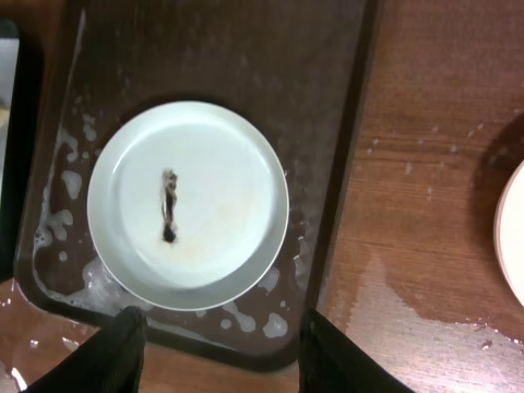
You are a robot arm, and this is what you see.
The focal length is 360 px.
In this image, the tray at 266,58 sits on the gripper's right.
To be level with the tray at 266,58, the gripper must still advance 28.4 centimeters.
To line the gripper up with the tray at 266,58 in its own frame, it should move 4.4 centimeters to the right and 5.0 centimeters up.
